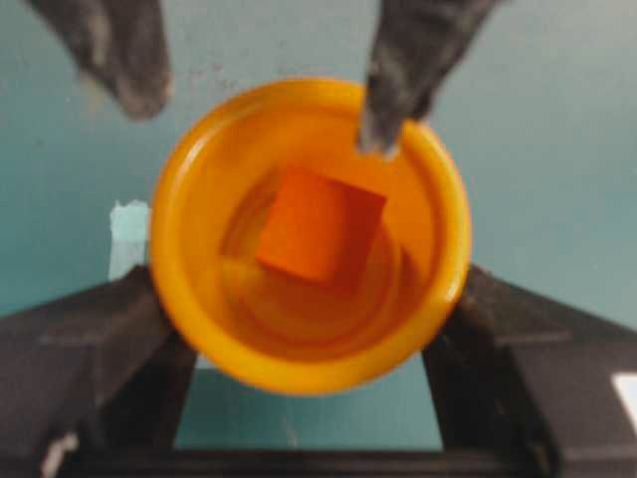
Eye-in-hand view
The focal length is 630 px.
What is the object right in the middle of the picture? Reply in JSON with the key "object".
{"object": "block"}
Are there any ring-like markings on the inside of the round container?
Yes, there are circular rings around the bottom of its inside.
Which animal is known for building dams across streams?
The beaver
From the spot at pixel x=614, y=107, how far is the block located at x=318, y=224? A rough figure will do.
The actual distance between the spot at pixel x=614, y=107 and the block located at x=318, y=224 is close to 18 cm.
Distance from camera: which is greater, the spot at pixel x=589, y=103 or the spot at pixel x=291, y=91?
Of the spot at pixel x=589, y=103 and the spot at pixel x=291, y=91, the one with the larger depth is the spot at pixel x=589, y=103.
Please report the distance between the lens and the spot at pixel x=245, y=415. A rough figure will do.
In camera coordinates, the spot at pixel x=245, y=415 has a depth of 22 cm.
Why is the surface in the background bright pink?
It isn't pink; it's a dull blue-green.
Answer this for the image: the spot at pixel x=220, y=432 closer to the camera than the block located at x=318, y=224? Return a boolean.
False
